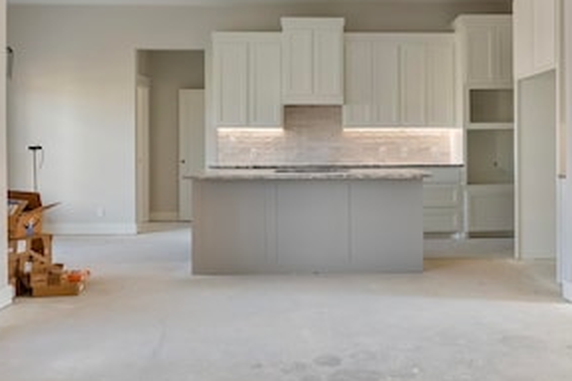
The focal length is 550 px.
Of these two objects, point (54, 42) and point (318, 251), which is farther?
point (54, 42)

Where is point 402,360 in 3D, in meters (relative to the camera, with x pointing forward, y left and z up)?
(2.92, -0.62, -0.88)

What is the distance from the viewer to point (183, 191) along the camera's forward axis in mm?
8299

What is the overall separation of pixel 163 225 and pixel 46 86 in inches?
94.0

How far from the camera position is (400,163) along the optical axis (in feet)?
23.5

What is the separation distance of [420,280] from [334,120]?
3.13 meters

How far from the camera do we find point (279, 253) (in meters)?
4.91

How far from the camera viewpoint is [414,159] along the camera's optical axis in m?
7.16

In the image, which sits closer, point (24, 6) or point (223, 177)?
point (223, 177)

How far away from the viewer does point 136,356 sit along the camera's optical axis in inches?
122

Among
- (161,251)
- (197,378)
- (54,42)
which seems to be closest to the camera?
(197,378)

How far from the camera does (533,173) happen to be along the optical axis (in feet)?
17.0

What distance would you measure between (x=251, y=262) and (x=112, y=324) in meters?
1.51

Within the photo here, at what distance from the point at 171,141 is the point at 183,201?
2.98 ft

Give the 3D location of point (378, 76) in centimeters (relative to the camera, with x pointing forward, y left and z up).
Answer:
(675, -118, 145)

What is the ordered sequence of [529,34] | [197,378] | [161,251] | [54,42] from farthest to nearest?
[54,42] > [161,251] > [529,34] > [197,378]

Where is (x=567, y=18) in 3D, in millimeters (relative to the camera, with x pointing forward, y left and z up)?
(3794, -2060, 1259)

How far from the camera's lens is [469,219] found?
6546mm

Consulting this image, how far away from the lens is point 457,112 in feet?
21.8

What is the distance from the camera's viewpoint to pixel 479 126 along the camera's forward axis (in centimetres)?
645

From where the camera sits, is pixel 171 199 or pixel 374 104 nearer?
pixel 374 104

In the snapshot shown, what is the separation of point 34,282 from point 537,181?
14.6 feet

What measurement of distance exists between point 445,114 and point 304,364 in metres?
4.67
